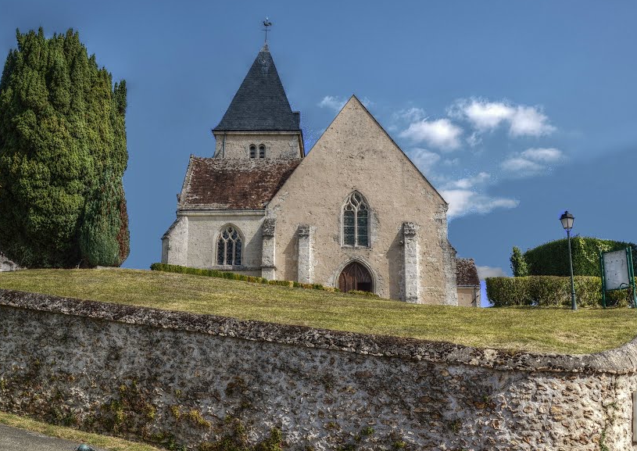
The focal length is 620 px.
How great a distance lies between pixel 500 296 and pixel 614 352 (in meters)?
24.0

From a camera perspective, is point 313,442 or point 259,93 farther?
point 259,93

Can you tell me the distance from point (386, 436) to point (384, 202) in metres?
21.6

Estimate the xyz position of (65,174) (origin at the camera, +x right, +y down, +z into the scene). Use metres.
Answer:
(-9.30, -1.87, 22.94)

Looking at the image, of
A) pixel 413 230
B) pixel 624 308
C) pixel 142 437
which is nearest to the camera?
pixel 142 437

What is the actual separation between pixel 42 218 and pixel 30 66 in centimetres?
608

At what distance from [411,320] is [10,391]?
9046 millimetres

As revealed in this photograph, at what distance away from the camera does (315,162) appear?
3070cm

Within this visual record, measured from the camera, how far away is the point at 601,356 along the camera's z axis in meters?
8.56

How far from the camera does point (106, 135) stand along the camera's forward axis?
25.0 metres

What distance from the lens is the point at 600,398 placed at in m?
8.48

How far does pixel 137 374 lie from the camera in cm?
1044

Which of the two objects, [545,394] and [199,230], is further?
[199,230]

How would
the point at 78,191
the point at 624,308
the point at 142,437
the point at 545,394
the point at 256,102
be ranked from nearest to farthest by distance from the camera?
the point at 545,394, the point at 142,437, the point at 624,308, the point at 78,191, the point at 256,102

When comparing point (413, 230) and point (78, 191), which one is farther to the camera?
point (413, 230)

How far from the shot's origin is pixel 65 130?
2339cm

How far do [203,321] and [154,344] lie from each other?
996mm

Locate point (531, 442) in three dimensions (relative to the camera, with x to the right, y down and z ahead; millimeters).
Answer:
(2882, 2921, 8305)

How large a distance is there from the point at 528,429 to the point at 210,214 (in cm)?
2420

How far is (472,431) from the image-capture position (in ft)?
27.9

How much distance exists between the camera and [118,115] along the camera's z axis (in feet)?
87.1

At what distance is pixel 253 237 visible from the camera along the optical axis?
30.6 meters

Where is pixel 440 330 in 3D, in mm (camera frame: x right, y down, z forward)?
(2653, 2275, 13379)
